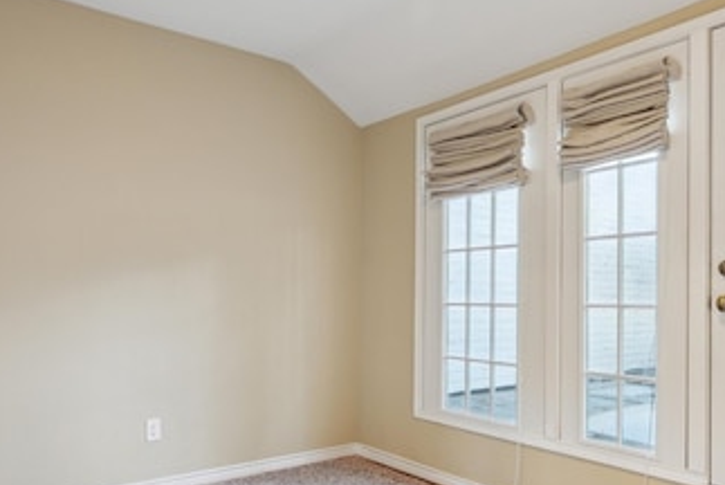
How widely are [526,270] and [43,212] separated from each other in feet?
7.70

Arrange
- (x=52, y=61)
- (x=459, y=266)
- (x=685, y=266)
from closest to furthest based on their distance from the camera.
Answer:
(x=685, y=266) → (x=52, y=61) → (x=459, y=266)

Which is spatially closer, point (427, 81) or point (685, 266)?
point (685, 266)

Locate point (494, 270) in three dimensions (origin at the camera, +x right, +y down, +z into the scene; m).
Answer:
(0.70, 0.16, 3.29)

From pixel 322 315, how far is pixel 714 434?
2228 mm

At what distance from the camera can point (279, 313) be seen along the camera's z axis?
3.64 m

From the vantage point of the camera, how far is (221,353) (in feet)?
11.1

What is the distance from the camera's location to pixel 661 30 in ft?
8.55

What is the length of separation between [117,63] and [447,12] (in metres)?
1.67

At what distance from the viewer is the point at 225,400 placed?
3.36 metres

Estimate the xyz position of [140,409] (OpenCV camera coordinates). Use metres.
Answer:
(-1.16, 0.88, 3.05)

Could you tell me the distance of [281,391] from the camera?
3602 mm

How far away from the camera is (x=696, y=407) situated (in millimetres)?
2352

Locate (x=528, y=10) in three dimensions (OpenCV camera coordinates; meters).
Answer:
(0.72, -1.01, 2.83)

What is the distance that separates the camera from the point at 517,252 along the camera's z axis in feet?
10.3

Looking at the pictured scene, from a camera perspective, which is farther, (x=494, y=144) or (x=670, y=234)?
(x=494, y=144)

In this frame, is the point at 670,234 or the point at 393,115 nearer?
the point at 670,234

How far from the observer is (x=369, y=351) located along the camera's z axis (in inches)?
155

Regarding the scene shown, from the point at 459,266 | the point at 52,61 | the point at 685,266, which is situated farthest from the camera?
the point at 459,266

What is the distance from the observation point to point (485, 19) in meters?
2.98

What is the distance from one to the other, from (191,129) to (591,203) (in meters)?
2.10

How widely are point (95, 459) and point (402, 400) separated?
5.79ft

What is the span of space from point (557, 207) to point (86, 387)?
2434 millimetres
